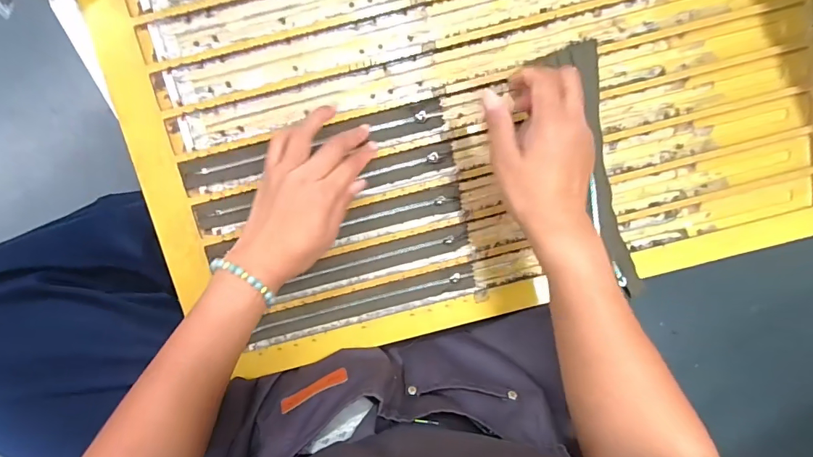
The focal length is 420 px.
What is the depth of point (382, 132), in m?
0.402
